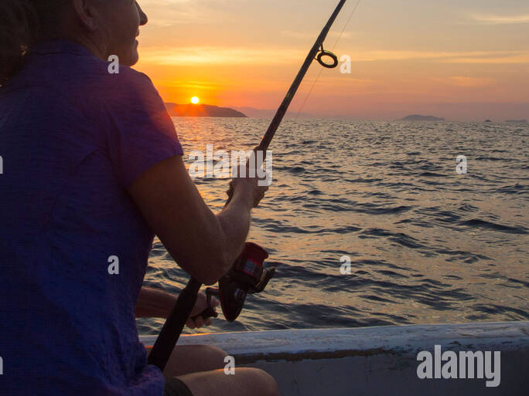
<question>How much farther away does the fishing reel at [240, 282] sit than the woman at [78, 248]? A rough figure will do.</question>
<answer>0.5 m</answer>
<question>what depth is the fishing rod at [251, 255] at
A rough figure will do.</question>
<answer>1.7 m</answer>
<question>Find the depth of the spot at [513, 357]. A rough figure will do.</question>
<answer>1.8 m</answer>
